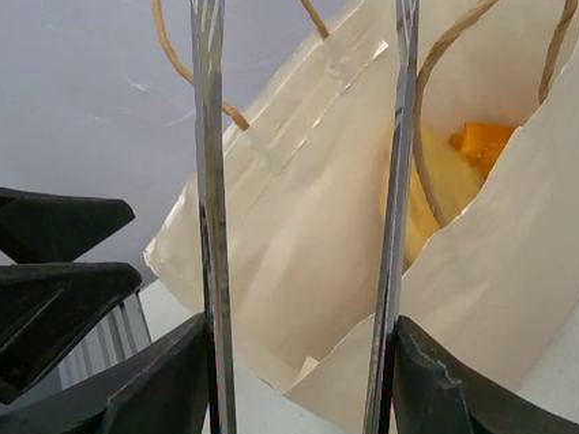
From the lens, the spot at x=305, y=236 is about 0.361 m away.
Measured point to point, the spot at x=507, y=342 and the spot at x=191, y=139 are 0.465 m apart.
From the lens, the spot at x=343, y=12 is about 0.332 m away.
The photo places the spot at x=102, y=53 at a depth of 0.577 m.
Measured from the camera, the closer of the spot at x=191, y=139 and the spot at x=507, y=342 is the spot at x=507, y=342.
